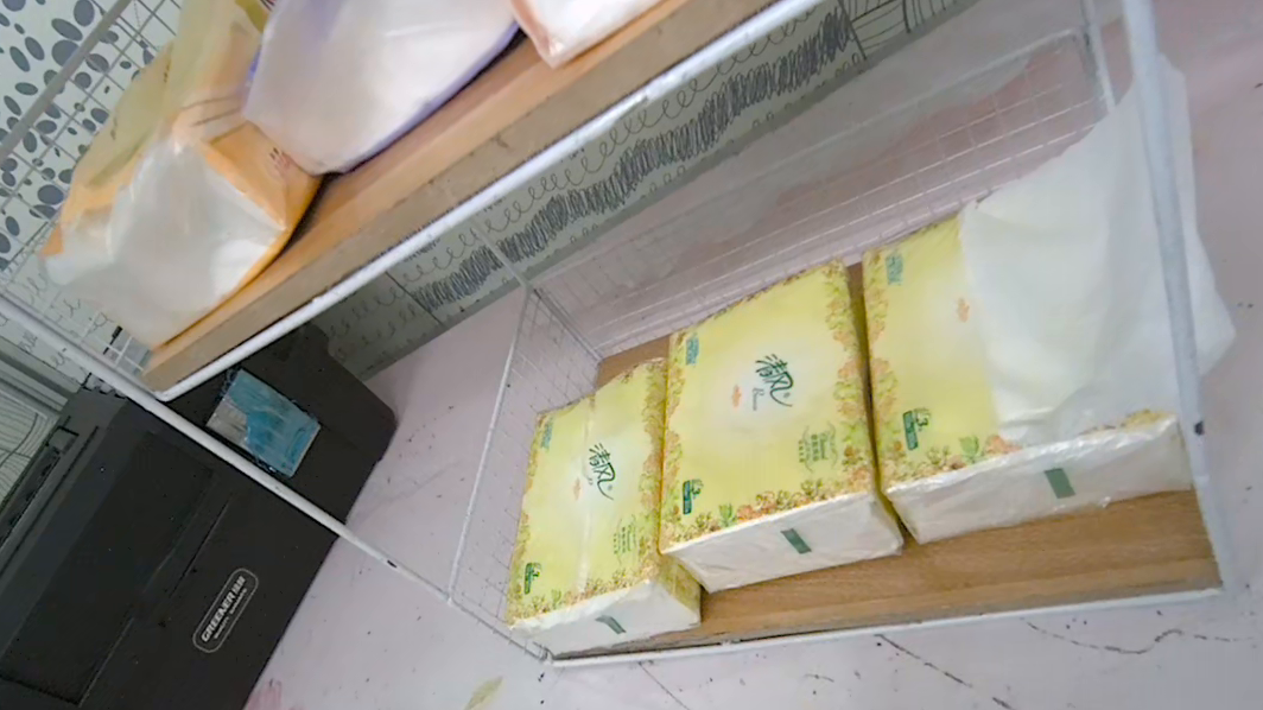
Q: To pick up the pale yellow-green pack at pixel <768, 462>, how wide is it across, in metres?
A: 0.091
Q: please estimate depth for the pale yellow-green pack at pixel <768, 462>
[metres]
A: 0.330
